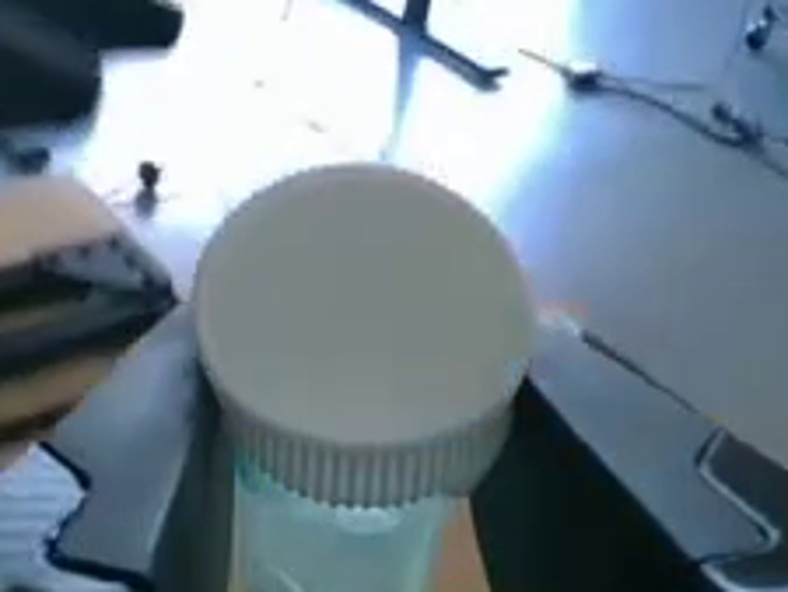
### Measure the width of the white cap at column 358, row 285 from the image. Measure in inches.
1.0

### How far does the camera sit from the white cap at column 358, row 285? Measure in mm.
93

